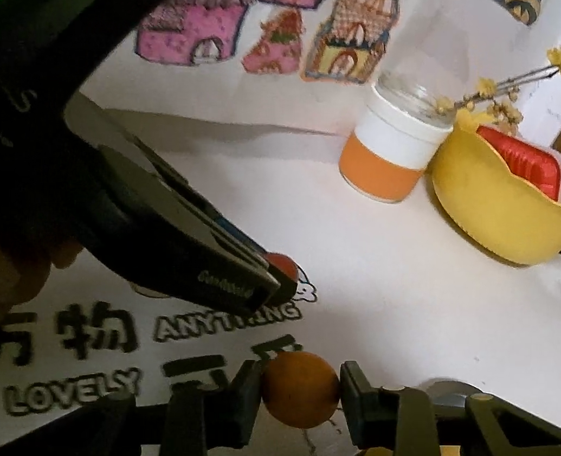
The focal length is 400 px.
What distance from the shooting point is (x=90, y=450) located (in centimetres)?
6.0

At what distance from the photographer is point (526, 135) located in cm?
47.6

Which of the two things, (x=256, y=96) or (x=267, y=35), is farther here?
(x=256, y=96)

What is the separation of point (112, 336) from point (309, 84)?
0.817 feet

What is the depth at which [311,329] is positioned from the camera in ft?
0.74

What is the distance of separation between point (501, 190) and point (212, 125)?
249 mm

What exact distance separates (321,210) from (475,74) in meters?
0.26

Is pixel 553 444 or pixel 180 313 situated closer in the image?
pixel 553 444

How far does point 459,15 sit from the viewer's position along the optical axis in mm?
335

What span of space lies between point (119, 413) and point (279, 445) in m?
0.11

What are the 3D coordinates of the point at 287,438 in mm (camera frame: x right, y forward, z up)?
(2, 167, -95)

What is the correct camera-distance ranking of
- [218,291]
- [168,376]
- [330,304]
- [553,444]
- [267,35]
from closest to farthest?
1. [553,444]
2. [218,291]
3. [168,376]
4. [330,304]
5. [267,35]

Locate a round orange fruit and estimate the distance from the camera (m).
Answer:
(302, 397), 0.125 m

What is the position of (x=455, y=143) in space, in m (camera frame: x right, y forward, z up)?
(0.161, 0.349, 0.082)

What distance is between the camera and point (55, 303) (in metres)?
0.18

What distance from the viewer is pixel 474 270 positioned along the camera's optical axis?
1.120 feet

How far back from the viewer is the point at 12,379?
14.1 centimetres

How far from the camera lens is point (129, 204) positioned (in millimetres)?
95
